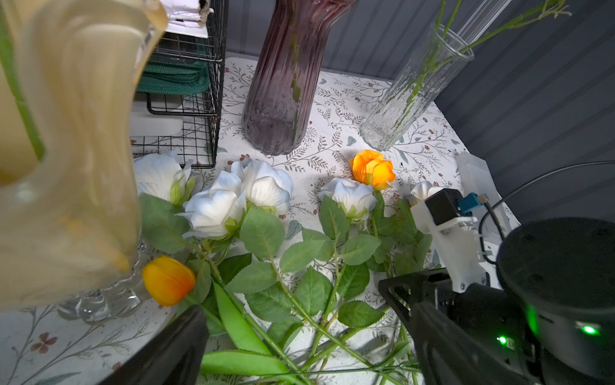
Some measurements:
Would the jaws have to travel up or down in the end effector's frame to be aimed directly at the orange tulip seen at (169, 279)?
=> down
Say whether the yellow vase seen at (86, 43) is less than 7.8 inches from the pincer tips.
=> yes
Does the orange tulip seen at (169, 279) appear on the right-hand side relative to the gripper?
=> no
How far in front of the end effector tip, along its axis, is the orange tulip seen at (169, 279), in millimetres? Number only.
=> 77
